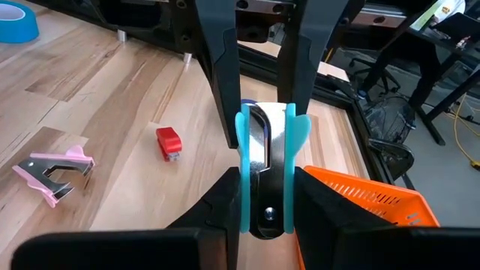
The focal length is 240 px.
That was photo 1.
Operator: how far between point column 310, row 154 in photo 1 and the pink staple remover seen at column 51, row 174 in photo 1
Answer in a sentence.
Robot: The distance of point column 310, row 154 in photo 1 from the pink staple remover seen at column 51, row 174 in photo 1 is about 29.7 cm.
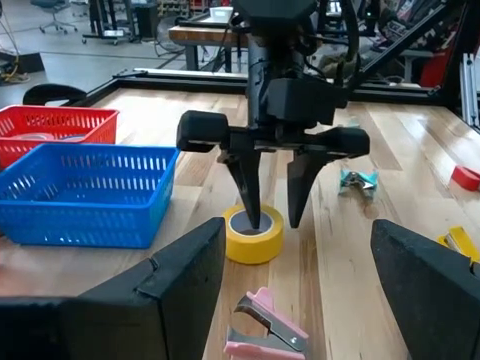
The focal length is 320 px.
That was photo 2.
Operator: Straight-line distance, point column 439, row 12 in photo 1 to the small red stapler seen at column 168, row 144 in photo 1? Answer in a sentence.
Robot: In the real scene, point column 439, row 12 in photo 1 and the small red stapler seen at column 168, row 144 in photo 1 are separated by 263.2 cm, point to point.
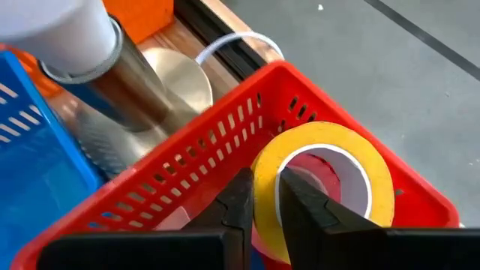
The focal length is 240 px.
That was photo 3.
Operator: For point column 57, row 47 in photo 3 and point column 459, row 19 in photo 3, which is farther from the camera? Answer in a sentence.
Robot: Of point column 57, row 47 in photo 3 and point column 459, row 19 in photo 3, the one sitting further away is point column 459, row 19 in photo 3.
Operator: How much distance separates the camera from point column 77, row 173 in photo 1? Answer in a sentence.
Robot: The distance between the camera and point column 77, row 173 in photo 1 comes out to 22.1 cm.
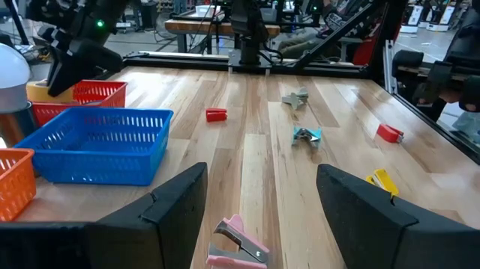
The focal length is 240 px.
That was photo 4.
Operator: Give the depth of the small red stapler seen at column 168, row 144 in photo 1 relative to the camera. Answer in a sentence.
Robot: Seen from the camera, the small red stapler seen at column 168, row 144 in photo 1 lies at a depth of 25.3 cm.
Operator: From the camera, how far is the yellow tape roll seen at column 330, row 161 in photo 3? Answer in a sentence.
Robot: From the lens, the yellow tape roll seen at column 330, row 161 in photo 3 is about 11.5 cm away.
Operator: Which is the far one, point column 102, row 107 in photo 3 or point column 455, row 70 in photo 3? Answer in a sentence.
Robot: Given point column 102, row 107 in photo 3 and point column 455, row 70 in photo 3, the farther one from the lens is point column 455, row 70 in photo 3.
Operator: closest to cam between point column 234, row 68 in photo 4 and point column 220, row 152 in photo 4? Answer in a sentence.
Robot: Of point column 234, row 68 in photo 4 and point column 220, row 152 in photo 4, the lower depth value goes to point column 220, row 152 in photo 4.
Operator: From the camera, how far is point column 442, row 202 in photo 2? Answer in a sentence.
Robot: From the lens, point column 442, row 202 in photo 2 is about 37.4 cm away.
